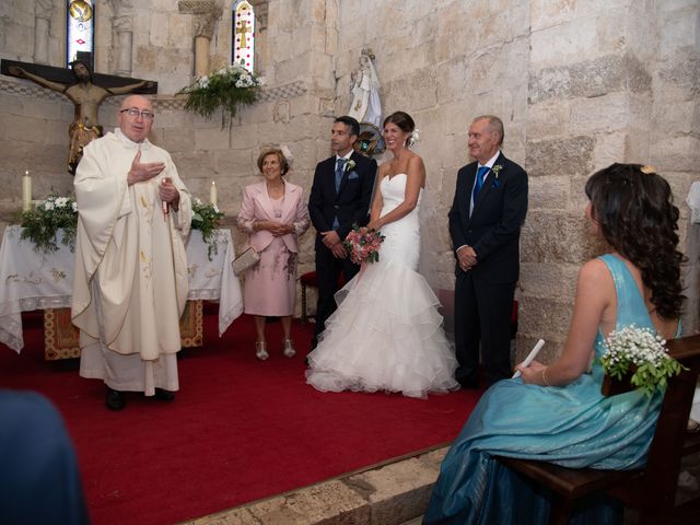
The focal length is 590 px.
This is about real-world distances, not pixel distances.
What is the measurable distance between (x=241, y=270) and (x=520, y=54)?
9.84ft

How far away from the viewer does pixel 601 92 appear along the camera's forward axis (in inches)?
145

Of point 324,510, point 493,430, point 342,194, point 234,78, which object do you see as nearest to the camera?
point 493,430

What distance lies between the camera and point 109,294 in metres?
3.45

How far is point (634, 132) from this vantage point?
3.64 meters

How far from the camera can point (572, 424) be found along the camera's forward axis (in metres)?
1.98

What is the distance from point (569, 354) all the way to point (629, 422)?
11.5 inches

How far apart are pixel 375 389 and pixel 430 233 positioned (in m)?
1.34

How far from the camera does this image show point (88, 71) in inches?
304

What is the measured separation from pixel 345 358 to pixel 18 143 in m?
6.07

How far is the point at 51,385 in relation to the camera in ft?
13.5

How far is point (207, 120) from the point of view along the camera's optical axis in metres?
8.23

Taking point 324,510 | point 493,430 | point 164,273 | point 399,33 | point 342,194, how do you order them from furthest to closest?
point 399,33
point 342,194
point 164,273
point 324,510
point 493,430

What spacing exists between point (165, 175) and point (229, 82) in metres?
4.14

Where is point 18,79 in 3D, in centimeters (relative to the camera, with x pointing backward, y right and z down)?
(-766, -434, -240)

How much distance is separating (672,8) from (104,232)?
12.7ft

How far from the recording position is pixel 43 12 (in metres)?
8.01

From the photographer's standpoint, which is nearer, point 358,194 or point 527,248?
point 527,248

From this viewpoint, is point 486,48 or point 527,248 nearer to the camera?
point 527,248

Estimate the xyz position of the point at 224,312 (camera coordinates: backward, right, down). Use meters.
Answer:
(-4.85, -1.04, 0.41)

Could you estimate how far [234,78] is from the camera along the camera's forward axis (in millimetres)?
7602

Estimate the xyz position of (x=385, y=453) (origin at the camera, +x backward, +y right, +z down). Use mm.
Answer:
(-3010, 183, 981)

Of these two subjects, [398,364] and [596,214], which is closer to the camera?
[596,214]
